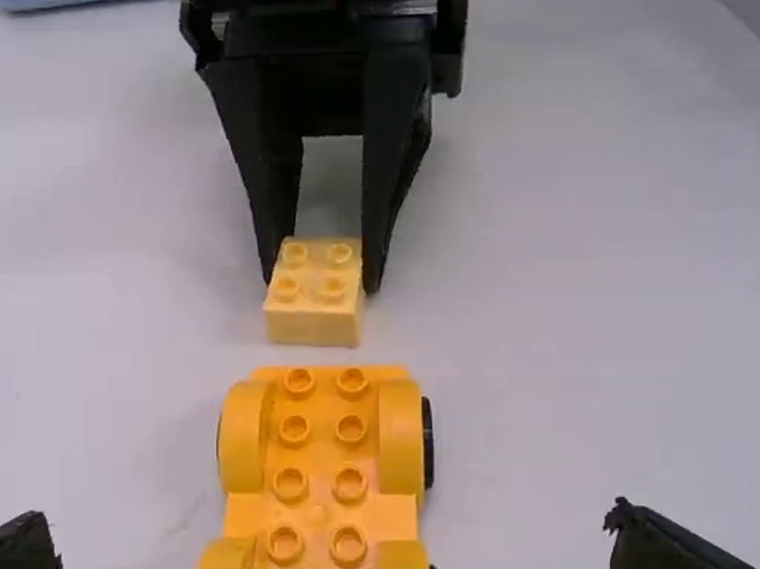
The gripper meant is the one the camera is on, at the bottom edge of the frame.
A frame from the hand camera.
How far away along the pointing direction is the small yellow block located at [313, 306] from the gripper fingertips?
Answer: 11.2 centimetres
